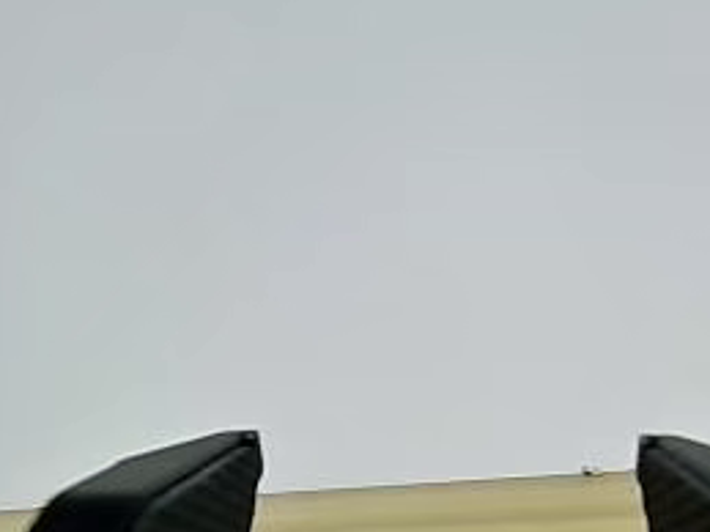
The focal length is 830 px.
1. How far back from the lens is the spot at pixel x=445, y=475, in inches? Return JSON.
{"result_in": 28.9}
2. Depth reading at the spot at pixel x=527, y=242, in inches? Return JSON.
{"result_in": 28.3}
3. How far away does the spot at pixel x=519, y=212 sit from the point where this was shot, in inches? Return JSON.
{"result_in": 28.3}
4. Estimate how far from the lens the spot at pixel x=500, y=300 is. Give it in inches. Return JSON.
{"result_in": 28.5}
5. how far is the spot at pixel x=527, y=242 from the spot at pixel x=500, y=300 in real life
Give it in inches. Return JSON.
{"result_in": 2.2}
